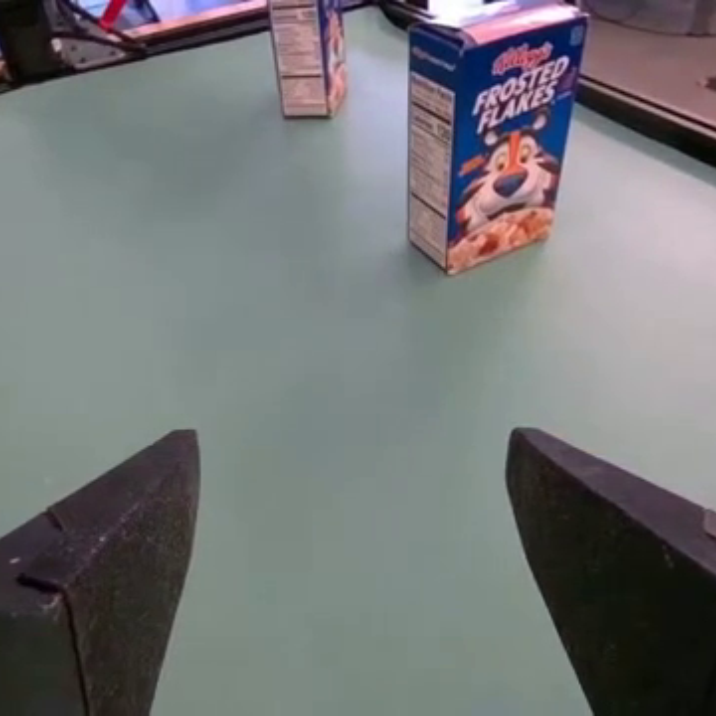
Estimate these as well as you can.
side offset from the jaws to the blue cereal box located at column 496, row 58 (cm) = right: 7
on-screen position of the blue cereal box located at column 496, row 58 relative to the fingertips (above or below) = above
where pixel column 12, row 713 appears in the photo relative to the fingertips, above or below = below
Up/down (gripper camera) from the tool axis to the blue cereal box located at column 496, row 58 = up
